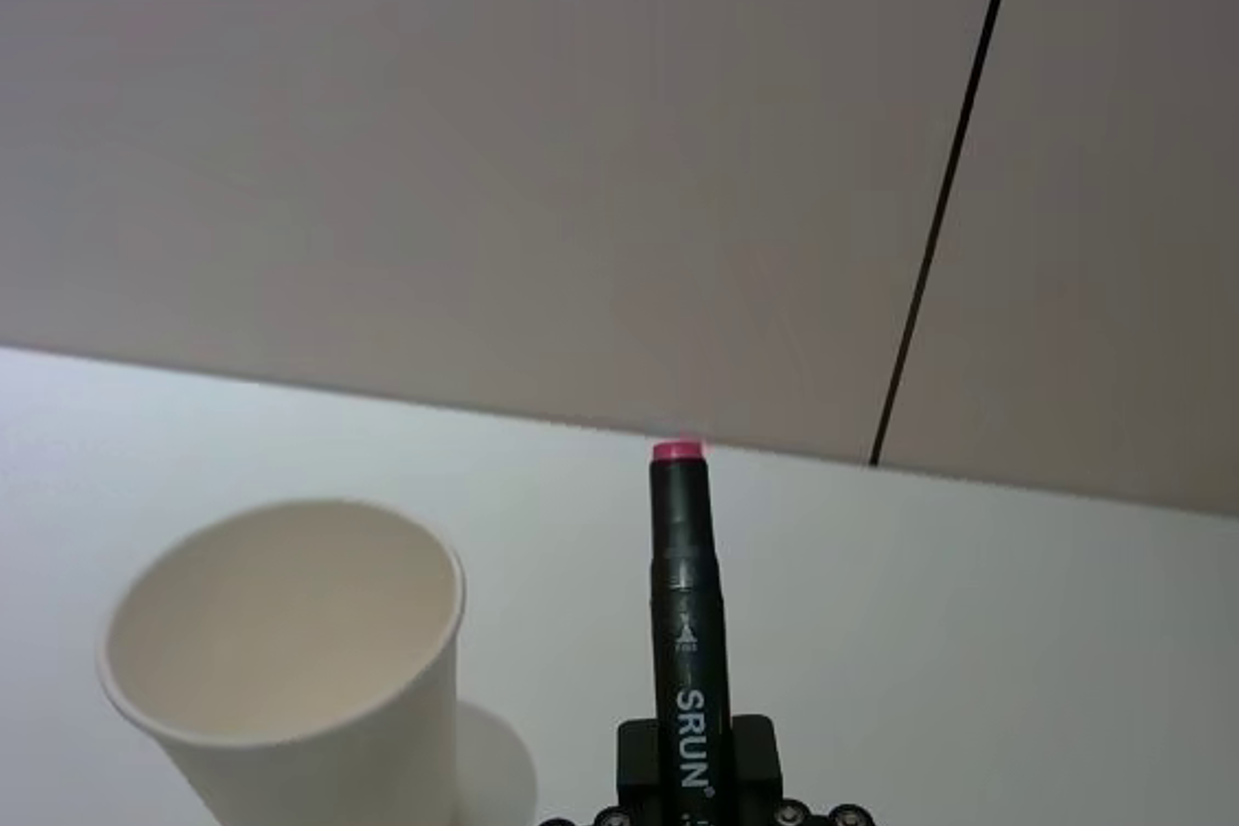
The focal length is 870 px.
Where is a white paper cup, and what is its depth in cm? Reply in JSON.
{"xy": [288, 697], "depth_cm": 27.7}
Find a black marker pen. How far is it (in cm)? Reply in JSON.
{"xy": [685, 599], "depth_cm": 16.4}
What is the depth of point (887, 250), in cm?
40.0
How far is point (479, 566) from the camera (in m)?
0.383
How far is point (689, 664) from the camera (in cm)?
16.0
